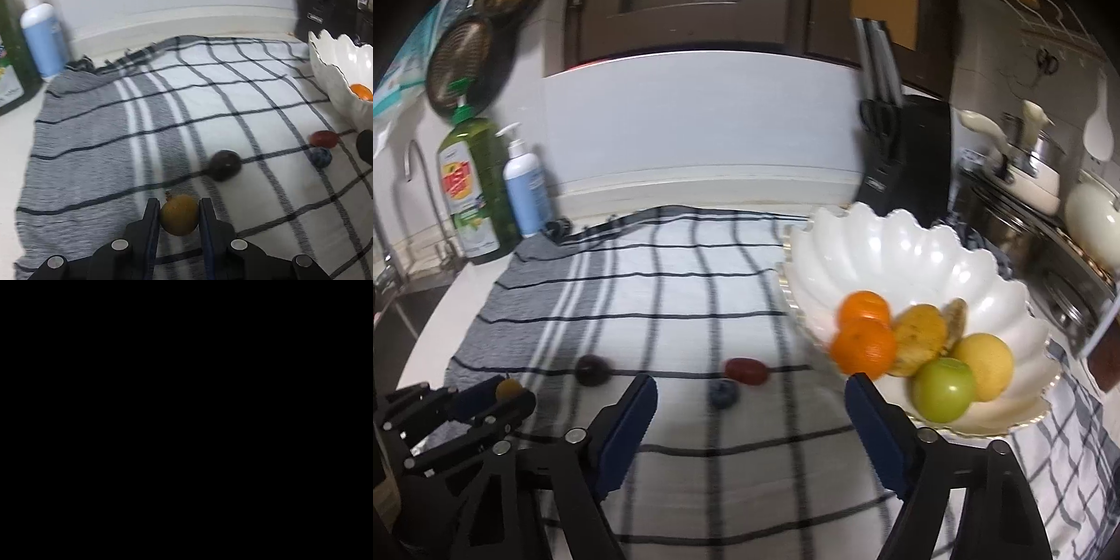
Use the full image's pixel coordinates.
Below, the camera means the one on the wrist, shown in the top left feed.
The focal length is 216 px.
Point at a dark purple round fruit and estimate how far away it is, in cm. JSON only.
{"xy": [225, 165], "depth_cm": 16.3}
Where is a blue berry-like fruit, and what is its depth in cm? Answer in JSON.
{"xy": [321, 157], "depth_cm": 17.2}
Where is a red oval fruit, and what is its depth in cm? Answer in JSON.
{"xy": [325, 138], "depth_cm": 18.4}
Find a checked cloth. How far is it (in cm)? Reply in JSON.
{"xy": [251, 108], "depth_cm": 23.4}
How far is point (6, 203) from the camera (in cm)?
16.6
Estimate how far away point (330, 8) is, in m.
0.292
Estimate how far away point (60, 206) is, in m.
0.161
